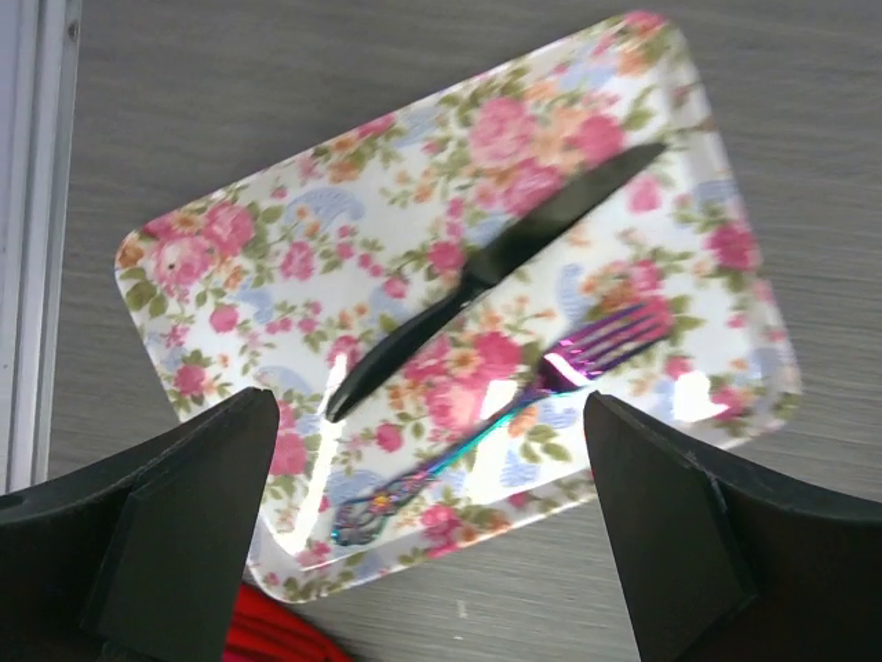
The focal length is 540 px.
Along the horizontal axis of the image, is the floral tray at pixel 152,262 left or right of the black knife at pixel 481,276? Return JSON. Answer: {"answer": "left"}
Horizontal direction for moving the shiny purple fork at pixel 550,379 to the floral tray at pixel 152,262? (left/right)
Return JSON. Answer: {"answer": "left"}
To drag the black knife at pixel 481,276 across to the shiny purple fork at pixel 550,379, does it go up or down in the image? Return JSON. Answer: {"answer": "down"}
To get the floral tray at pixel 152,262 onto the shiny purple fork at pixel 550,379, is the required image direction down or up? Return JSON. Answer: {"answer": "down"}
Would the fingertips go beyond being level with the shiny purple fork at pixel 550,379 if the gripper moved 7 inches the way it points? Return JSON. Answer: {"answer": true}
